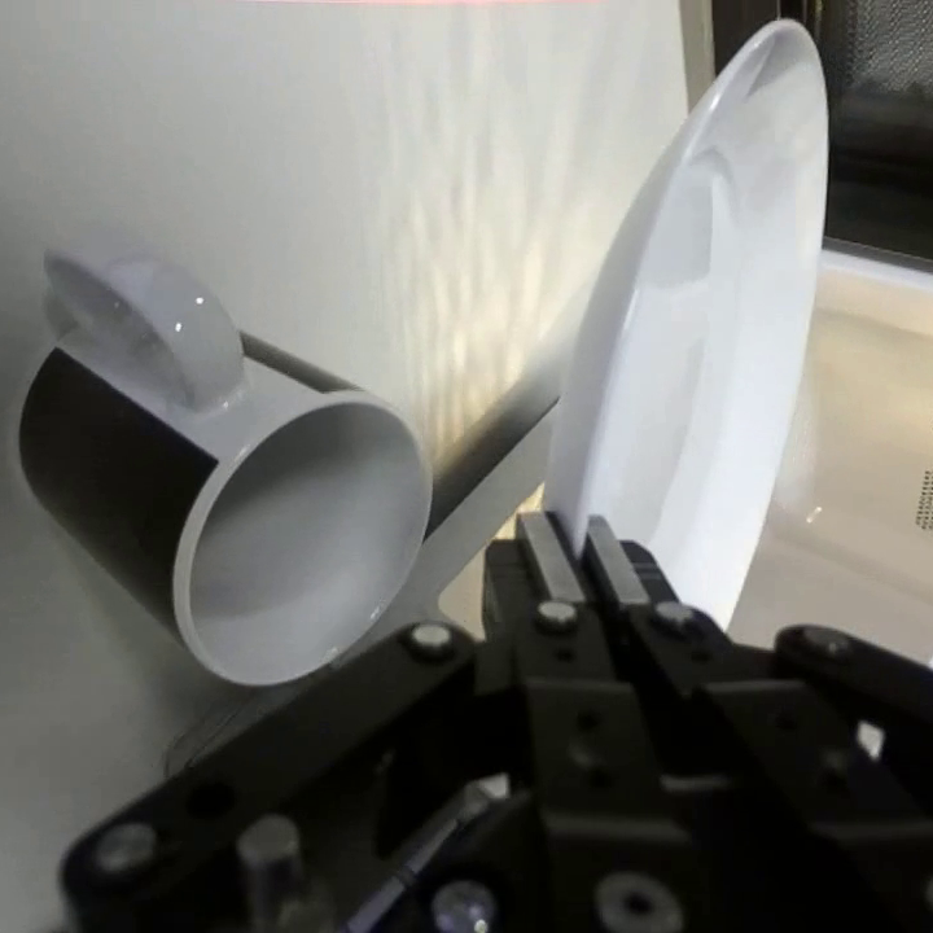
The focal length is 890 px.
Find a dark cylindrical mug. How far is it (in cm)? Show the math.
Position in the image: (294, 451)
Edges: (40, 368), (391, 598)
Size in pixels = √((391 − 40)² + (598 − 368)²) = 420 px
Real size ≈ 12.8 cm
Depth = focal length × real size ÷ size in pixels = 890 × 12.8 ÷ 420 = 27.1 cm
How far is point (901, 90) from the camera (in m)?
0.406
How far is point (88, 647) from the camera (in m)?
0.334
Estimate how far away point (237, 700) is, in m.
0.381
